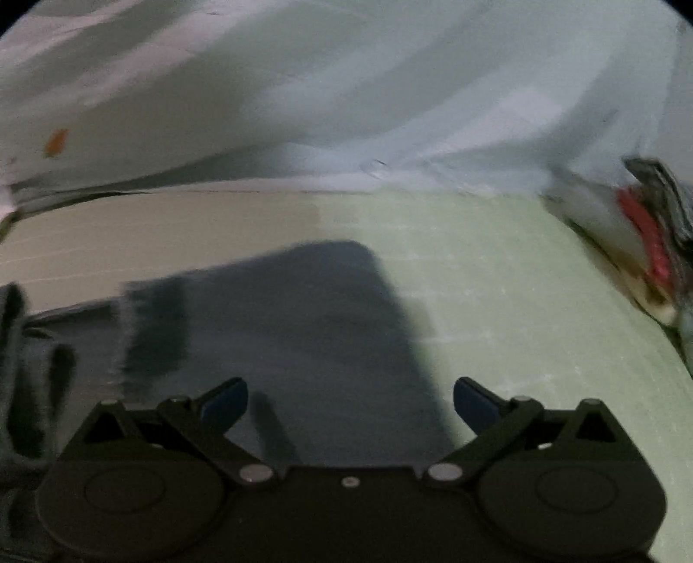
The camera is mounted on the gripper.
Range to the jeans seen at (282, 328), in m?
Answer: 0.21 m
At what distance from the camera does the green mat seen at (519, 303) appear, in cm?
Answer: 26 cm
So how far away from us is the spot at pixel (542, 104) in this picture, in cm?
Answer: 31 cm
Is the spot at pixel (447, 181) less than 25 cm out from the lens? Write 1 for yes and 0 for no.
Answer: 0
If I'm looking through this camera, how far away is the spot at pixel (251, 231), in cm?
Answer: 30 cm
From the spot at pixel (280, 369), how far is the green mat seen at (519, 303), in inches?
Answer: 8 in
